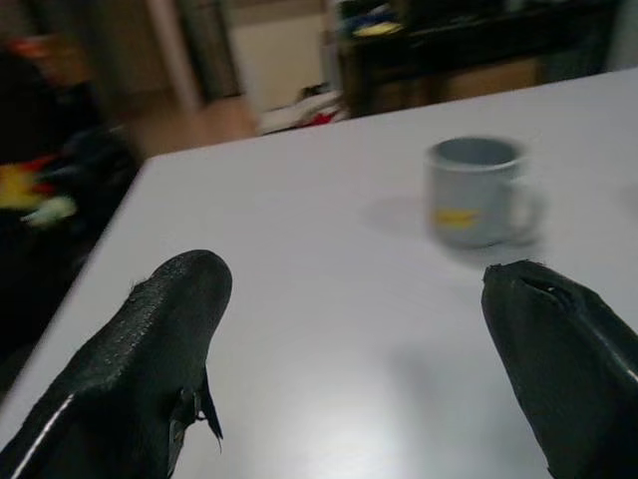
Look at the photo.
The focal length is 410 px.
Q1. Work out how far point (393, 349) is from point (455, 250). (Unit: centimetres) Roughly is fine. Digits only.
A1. 13

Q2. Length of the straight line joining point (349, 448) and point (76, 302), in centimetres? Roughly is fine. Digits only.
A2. 31

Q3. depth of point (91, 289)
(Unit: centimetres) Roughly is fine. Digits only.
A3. 41

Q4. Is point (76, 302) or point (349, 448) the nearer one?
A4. point (349, 448)

